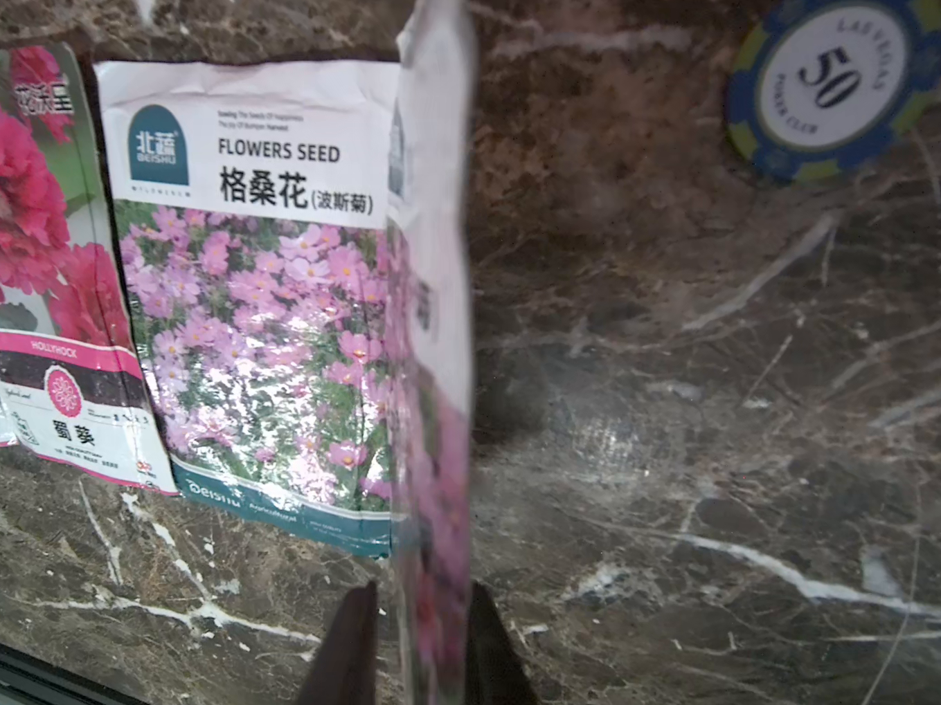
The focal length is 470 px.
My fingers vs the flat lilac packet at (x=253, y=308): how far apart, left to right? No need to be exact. left 6 centimeters
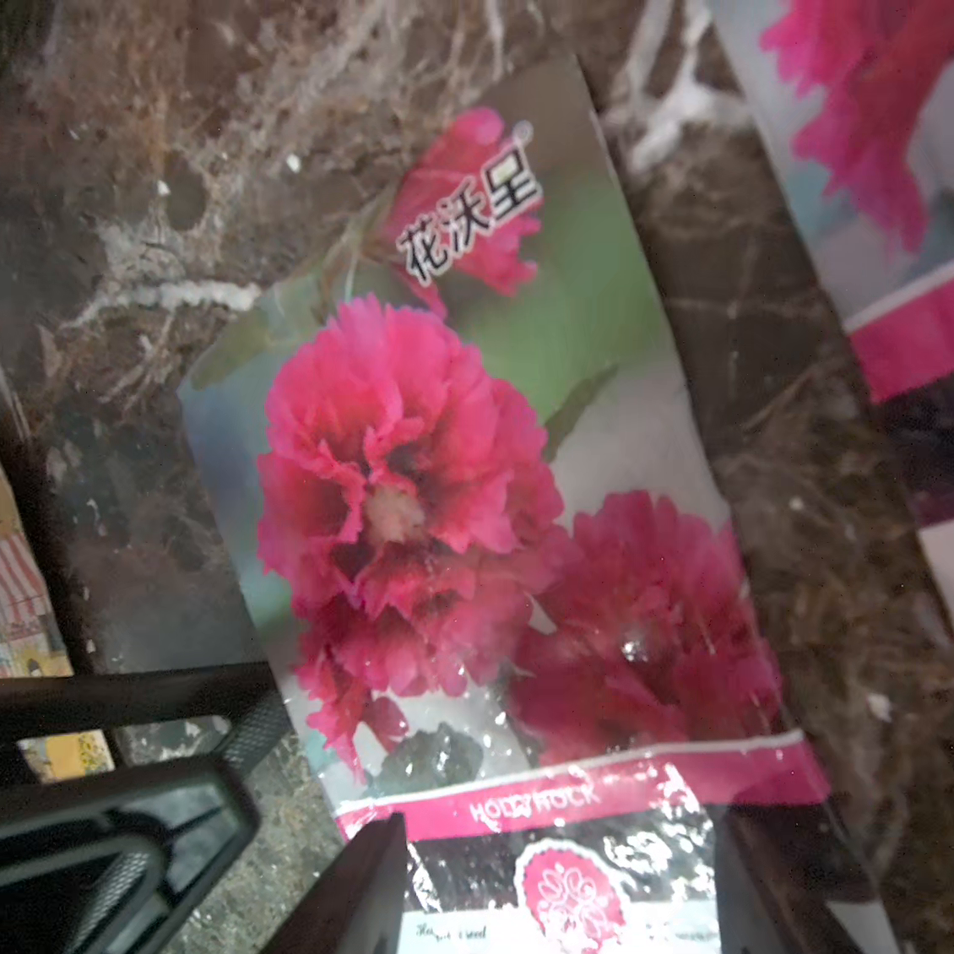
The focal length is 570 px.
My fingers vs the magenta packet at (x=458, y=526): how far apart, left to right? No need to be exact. left 2 centimeters
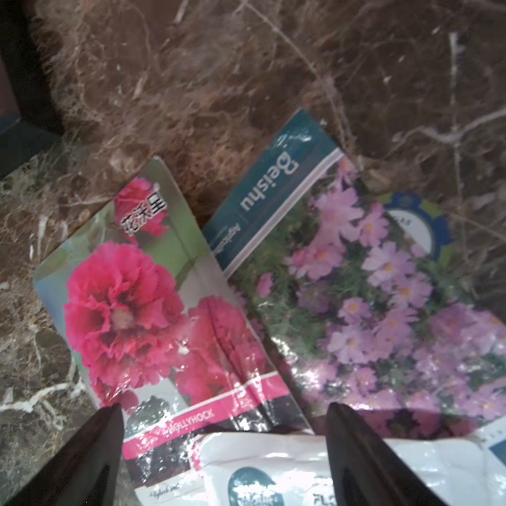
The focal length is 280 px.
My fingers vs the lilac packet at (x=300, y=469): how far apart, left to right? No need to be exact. right 4 centimeters
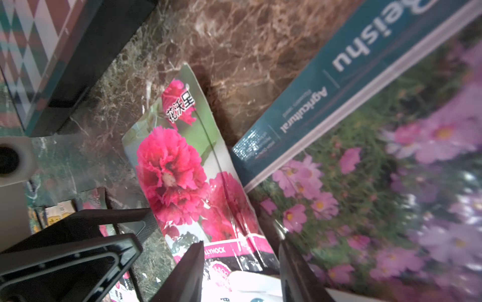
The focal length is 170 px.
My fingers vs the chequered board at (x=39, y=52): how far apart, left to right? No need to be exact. left 17 centimeters
